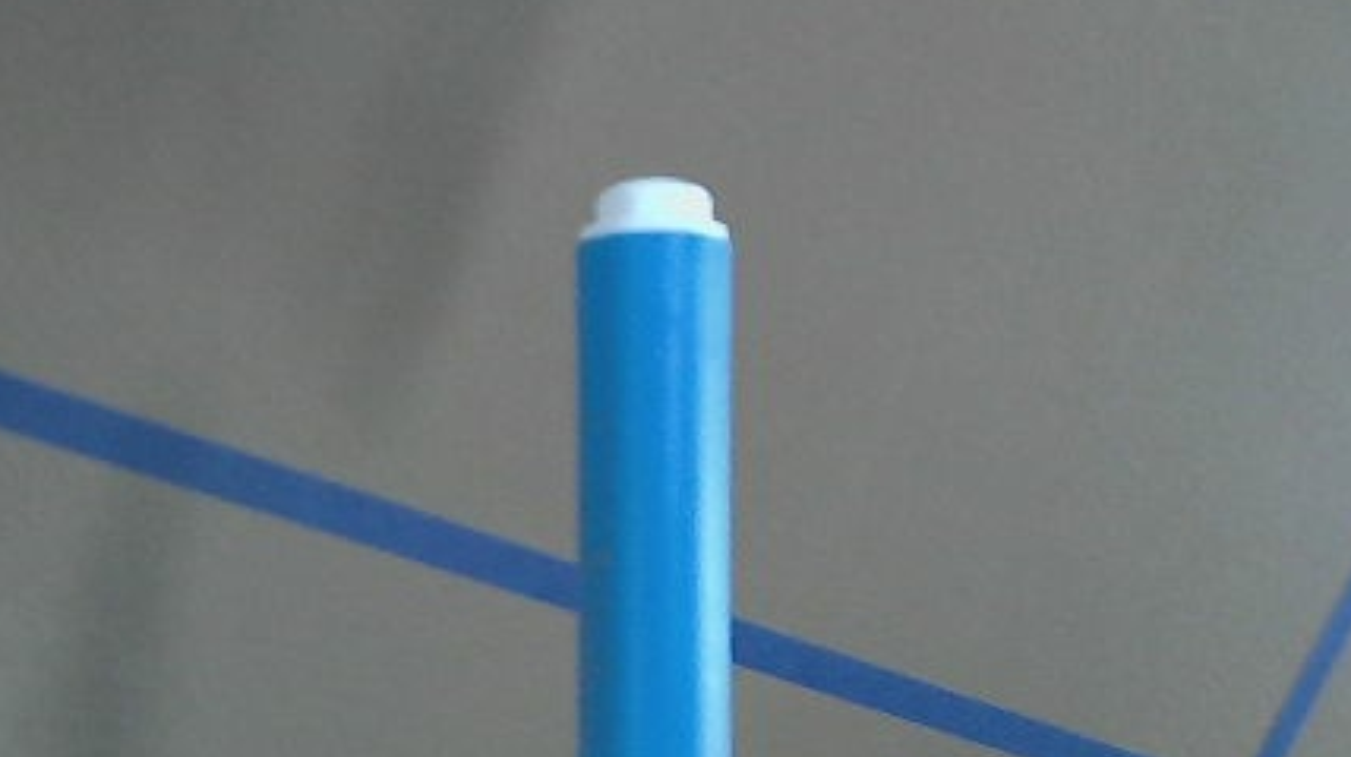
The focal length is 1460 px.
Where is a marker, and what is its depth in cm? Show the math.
Position in the image: (654, 250)
Opposite edges: (582, 673), (727, 673)
Size in pixels = 727 - 582 = 145 px
Actual size ≈ 1.3 cm
Distance = focal length * actual size / size in pixels = 1460 * 1.3 / 145 = 13.1 cm
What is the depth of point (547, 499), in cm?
30.2
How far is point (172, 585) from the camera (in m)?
0.28
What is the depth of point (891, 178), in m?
0.30
